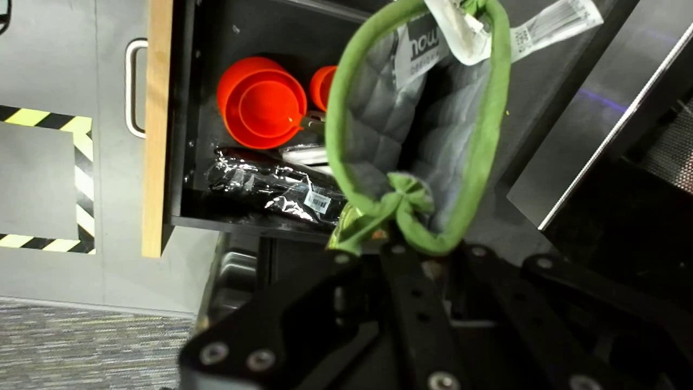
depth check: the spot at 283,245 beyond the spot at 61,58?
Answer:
No.
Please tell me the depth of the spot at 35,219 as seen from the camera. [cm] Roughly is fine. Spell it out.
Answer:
One hundred twenty-six centimetres.
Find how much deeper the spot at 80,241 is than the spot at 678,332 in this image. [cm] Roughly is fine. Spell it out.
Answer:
One hundred twenty-three centimetres.
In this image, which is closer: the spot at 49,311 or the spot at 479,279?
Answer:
The spot at 479,279.
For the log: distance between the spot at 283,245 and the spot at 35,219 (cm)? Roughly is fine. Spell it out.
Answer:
One hundred sixteen centimetres.
